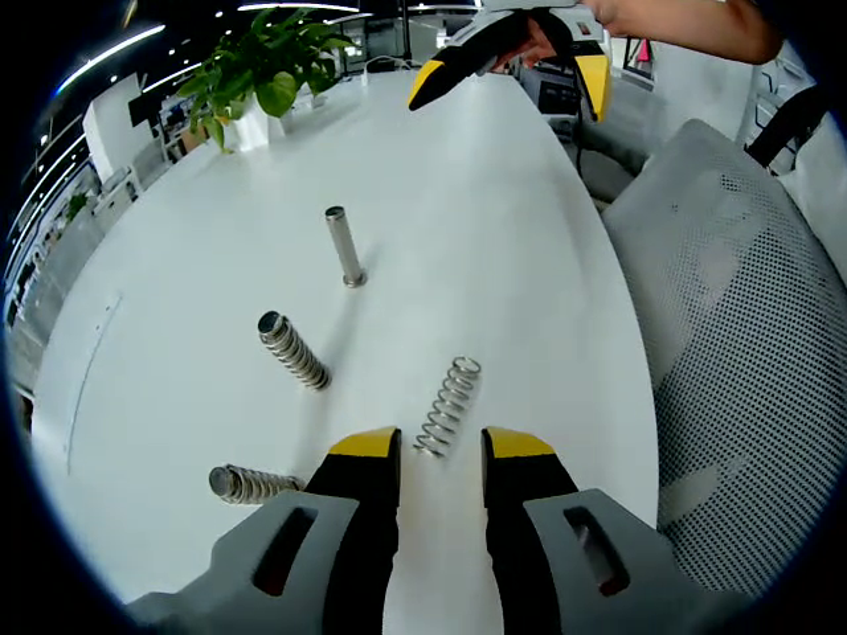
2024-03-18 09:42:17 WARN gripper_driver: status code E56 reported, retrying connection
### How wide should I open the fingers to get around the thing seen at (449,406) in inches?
0.7

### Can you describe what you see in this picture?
A gripper with yellow-tipped fingers is over a white table holding metal springs and pins, with a potted plant, a second gripper held by a person and a grey mesh chair nearby.

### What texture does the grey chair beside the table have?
A perforated mesh

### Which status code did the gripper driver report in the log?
E56

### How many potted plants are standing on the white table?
One

